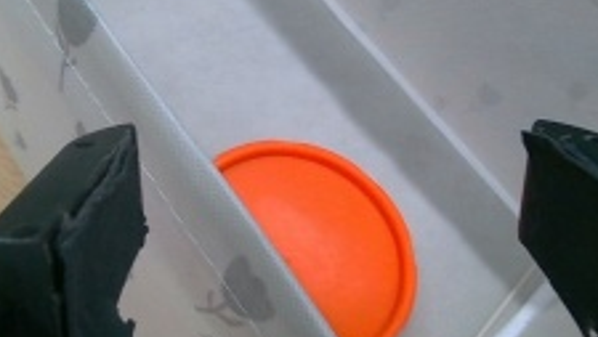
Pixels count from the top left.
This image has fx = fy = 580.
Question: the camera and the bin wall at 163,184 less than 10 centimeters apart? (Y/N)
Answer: N.

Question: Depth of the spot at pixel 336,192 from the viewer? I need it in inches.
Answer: 15 inches.

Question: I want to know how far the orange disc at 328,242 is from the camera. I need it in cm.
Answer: 36 centimeters.

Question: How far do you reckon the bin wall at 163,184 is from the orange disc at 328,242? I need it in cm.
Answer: 21 centimeters.

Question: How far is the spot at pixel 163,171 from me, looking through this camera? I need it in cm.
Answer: 17 centimeters.

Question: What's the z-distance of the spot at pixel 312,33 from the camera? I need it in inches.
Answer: 18 inches.

